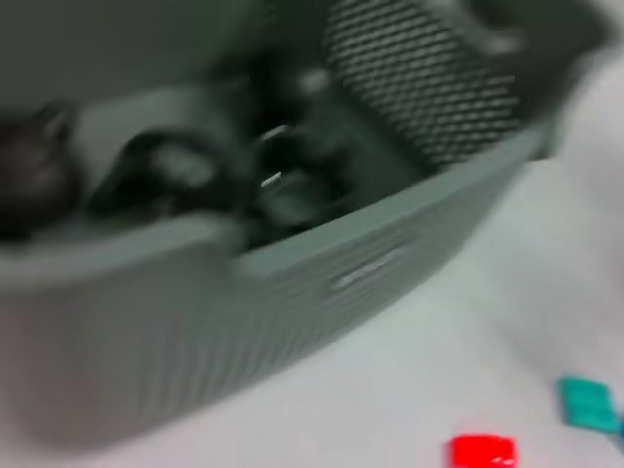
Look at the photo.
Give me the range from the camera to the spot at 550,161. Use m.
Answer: Somewhere near 0.558 m.
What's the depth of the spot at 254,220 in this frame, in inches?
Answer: The spot at 254,220 sits about 15.4 in away.
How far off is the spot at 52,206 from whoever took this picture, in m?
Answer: Roughly 0.355 m.
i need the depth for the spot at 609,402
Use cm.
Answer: Maybe 39.0 cm.
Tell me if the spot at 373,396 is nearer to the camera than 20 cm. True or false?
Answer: false
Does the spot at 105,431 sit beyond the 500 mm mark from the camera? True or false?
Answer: false
